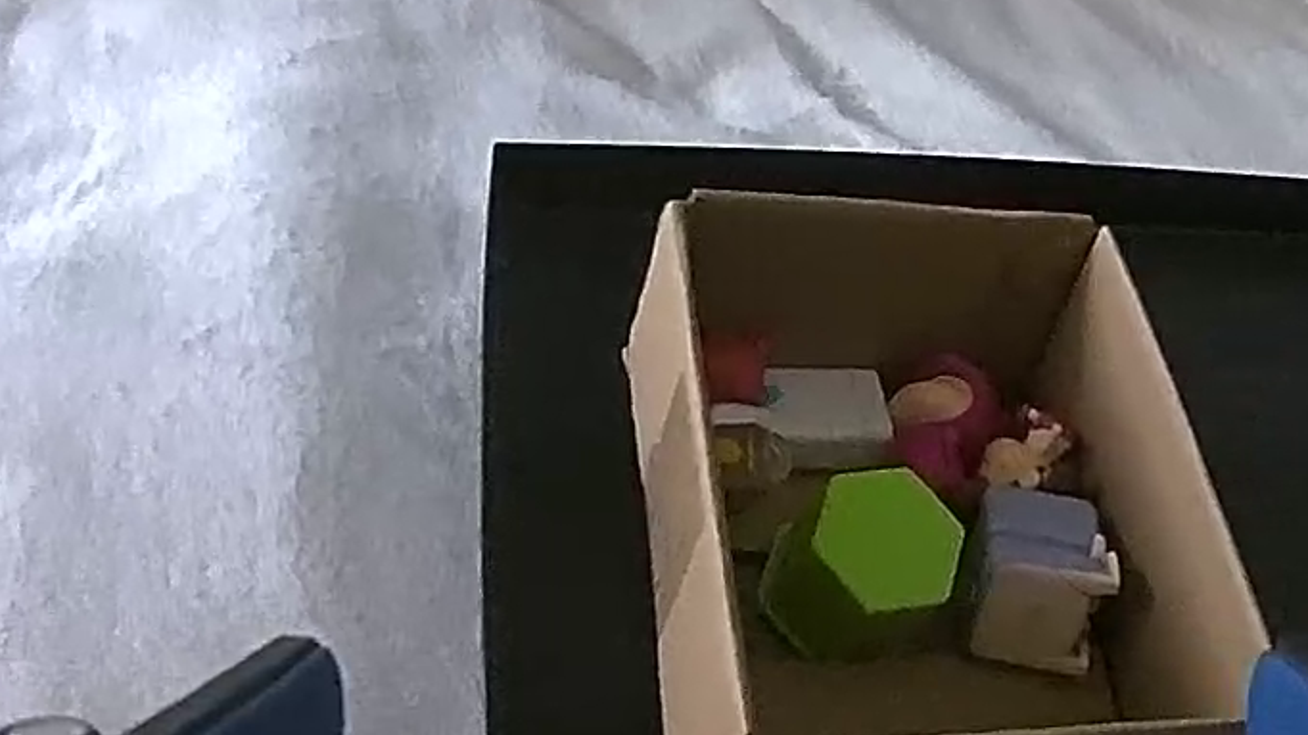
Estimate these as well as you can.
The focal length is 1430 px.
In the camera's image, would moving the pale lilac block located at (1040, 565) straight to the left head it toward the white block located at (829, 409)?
yes
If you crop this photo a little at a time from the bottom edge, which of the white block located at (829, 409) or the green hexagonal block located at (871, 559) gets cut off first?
the green hexagonal block
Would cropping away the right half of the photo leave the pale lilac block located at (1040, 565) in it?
no
